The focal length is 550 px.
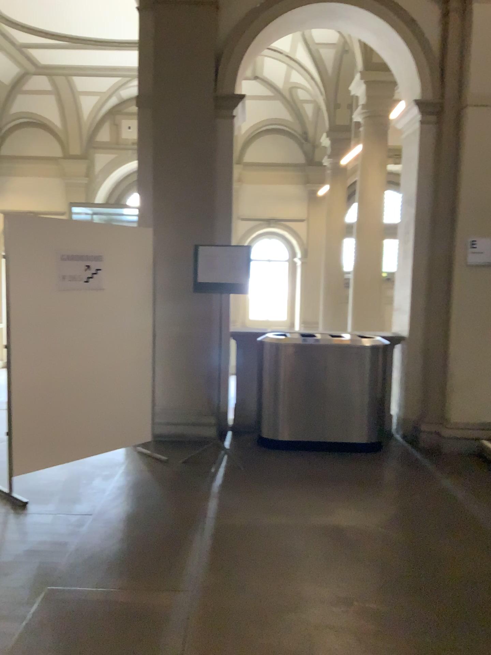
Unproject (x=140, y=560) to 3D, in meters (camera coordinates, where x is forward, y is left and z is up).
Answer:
(2.97, 0.58, -1.28)

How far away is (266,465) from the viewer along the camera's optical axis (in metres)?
4.48

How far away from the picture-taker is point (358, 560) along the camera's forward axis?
9.90 feet

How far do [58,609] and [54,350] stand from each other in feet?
6.18

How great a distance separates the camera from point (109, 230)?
4.26m

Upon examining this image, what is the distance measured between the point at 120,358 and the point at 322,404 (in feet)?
5.99

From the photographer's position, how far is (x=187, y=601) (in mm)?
2605

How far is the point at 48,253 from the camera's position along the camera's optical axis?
12.7ft

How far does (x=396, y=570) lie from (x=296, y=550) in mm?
550

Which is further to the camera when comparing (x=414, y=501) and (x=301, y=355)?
(x=301, y=355)

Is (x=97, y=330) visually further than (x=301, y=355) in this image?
No

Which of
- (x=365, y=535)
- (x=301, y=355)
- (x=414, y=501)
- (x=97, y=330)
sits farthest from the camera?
(x=301, y=355)

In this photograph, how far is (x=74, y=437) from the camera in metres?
4.14

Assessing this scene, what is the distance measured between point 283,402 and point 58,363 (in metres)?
1.96

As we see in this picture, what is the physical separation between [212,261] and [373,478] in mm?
2160

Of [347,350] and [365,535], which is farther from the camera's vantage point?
[347,350]

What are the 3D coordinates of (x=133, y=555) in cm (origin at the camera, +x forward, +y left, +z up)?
(302, 63, -127)

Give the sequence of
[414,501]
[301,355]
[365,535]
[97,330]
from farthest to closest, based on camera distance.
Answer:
[301,355]
[97,330]
[414,501]
[365,535]

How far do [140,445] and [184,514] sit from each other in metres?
1.31

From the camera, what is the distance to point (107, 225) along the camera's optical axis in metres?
4.25

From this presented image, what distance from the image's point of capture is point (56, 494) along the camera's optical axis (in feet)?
12.5

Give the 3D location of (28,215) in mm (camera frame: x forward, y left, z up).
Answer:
(3783, 1514, 766)

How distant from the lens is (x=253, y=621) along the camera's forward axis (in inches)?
97.1
